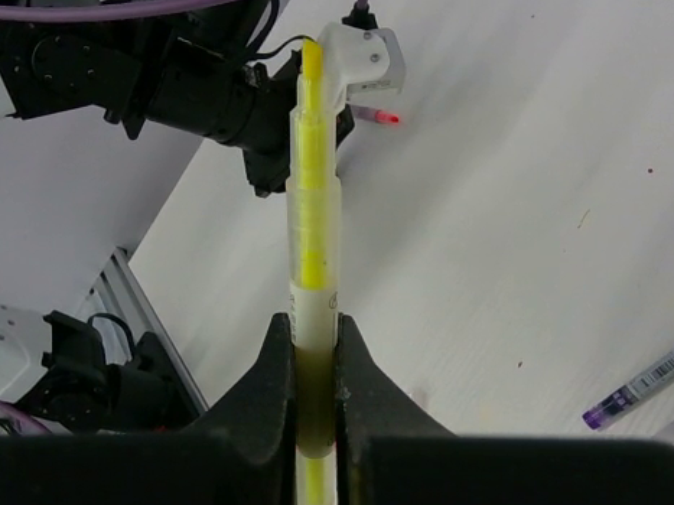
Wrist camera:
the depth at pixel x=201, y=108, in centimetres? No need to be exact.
Roughly 37 centimetres
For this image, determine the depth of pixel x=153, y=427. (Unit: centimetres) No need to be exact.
Roughly 53 centimetres
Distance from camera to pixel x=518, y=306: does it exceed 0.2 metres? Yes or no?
Yes
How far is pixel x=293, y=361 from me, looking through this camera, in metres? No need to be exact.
Roughly 0.11 metres
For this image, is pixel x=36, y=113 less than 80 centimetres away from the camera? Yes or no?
Yes
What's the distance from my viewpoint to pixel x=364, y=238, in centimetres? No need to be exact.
Roughly 47 centimetres
